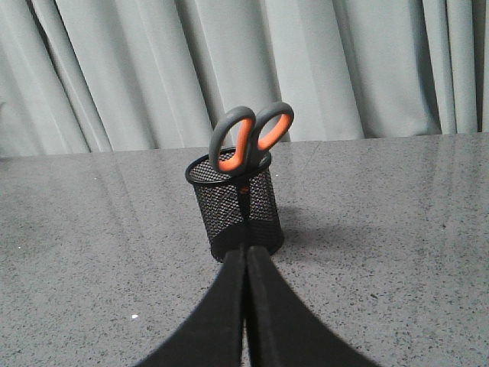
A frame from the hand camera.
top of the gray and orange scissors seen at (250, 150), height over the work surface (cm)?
Around 16.2 cm
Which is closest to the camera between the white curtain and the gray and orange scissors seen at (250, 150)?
The gray and orange scissors
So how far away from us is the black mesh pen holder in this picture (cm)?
Around 35.8 cm
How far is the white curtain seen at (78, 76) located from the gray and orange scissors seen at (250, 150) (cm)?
Around 63.2 cm
